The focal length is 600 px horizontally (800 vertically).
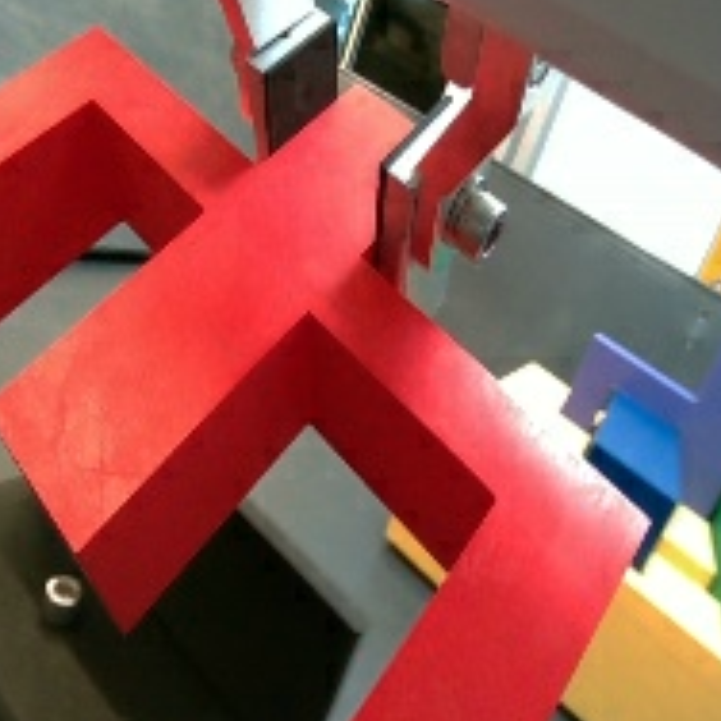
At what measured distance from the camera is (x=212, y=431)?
0.102 m

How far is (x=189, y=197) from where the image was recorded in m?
0.126

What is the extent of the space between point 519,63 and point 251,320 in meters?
0.055

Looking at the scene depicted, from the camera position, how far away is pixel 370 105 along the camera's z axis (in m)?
0.141

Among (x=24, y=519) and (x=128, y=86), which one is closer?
(x=128, y=86)

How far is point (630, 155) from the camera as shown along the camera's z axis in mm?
659

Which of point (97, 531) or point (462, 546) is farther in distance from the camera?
point (462, 546)

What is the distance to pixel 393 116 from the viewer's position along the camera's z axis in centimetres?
14.0

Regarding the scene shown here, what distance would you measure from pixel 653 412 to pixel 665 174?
1.141ft

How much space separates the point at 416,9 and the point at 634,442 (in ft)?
10.629

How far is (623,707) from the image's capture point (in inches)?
9.68

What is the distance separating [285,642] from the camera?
0.160m

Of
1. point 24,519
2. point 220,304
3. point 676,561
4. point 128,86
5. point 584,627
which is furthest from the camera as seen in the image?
point 676,561

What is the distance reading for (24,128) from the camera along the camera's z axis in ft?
0.432

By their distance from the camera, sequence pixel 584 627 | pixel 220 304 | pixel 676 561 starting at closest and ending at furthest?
1. pixel 584 627
2. pixel 220 304
3. pixel 676 561

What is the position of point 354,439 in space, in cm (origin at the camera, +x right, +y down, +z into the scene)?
(-0.1, 1.2, 12.3)

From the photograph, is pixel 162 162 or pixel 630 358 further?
pixel 630 358

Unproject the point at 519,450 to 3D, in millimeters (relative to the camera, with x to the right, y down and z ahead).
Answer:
(26, 11, 101)

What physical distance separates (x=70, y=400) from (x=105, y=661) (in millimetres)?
90

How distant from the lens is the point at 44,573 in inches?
6.79

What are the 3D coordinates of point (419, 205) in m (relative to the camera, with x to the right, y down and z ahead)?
(0.011, -0.022, 0.115)

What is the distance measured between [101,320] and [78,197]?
0.182ft

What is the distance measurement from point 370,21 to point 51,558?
3436mm
